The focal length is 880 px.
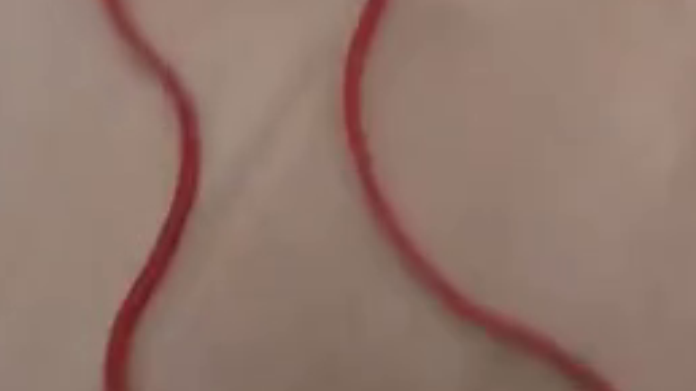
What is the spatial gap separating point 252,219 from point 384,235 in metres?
0.018

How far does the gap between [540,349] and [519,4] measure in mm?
48

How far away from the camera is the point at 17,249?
121 mm

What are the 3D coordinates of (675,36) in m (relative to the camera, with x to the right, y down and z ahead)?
(0.046, -0.022, 0.122)

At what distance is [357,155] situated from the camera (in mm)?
121

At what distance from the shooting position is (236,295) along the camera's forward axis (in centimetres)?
11.7

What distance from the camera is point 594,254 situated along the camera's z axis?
115 millimetres

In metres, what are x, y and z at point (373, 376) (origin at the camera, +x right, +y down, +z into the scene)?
(0.004, 0.024, 0.113)

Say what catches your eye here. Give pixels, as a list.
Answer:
- long red rubber band [144, 284]

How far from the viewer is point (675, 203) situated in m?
0.116

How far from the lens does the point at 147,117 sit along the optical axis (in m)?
0.125

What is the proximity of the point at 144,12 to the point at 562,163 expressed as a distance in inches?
2.43

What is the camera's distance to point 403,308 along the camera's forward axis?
0.377ft

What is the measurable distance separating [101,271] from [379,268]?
37mm

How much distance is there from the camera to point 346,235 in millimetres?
118
